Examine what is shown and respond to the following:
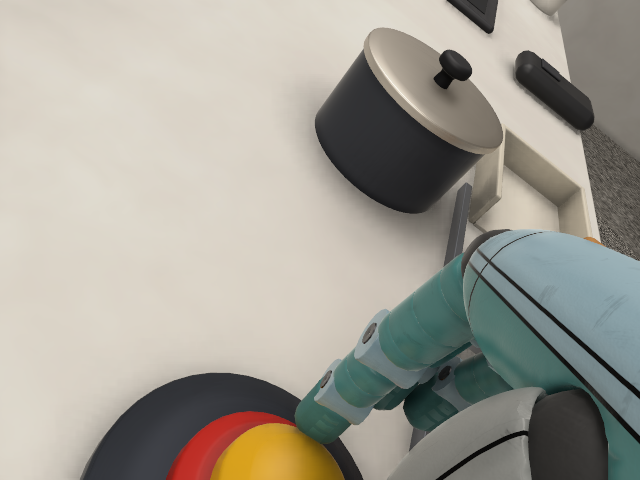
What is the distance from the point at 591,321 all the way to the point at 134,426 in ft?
0.573

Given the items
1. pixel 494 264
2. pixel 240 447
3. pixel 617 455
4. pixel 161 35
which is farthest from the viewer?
pixel 161 35

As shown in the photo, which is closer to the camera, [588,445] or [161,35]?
[588,445]

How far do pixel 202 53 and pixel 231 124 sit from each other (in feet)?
0.240

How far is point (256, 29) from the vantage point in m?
0.499

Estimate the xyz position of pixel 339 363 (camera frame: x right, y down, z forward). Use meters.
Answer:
(0.007, 0.042, 0.202)

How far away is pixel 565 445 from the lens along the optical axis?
0.259ft

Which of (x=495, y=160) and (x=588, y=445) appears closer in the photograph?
(x=588, y=445)

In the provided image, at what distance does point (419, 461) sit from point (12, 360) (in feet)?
0.602

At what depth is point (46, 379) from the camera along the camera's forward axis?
22.3 centimetres

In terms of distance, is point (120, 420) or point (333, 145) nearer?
point (120, 420)

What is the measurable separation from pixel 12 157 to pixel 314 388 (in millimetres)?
183

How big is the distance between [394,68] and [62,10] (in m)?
0.216

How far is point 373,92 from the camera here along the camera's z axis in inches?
15.74

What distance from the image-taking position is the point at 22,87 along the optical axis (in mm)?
309

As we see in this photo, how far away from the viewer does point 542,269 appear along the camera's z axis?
0.110m

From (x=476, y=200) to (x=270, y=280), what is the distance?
25.2 centimetres

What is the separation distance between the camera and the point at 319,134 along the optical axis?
442 millimetres

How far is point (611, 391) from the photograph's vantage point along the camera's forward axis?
0.256 ft

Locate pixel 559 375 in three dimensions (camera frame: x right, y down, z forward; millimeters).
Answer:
(36, 21, 90)

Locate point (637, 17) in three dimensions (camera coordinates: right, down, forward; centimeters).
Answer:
(200.9, -140.8, 372.5)

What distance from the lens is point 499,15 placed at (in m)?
1.063

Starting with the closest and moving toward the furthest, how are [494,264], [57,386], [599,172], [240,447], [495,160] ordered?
[494,264] → [240,447] → [57,386] → [495,160] → [599,172]
